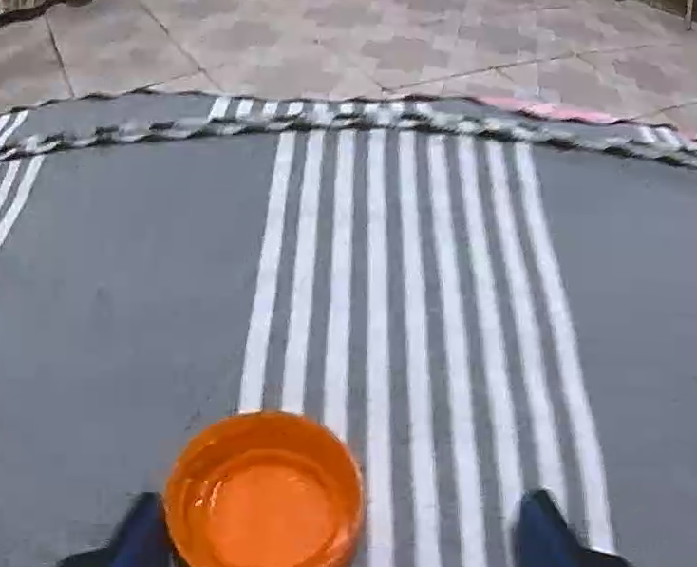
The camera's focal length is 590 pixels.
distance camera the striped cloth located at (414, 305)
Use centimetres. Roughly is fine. I'd estimate 16 cm.
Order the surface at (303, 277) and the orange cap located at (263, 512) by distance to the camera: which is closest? The orange cap located at (263, 512) is closest.
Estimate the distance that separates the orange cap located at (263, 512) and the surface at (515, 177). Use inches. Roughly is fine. About 5 in.
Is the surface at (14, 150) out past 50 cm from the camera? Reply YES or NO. NO
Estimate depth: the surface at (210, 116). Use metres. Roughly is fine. I'd estimate 0.21 m.
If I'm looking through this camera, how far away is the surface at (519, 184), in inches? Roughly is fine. Estimated at 8 in.
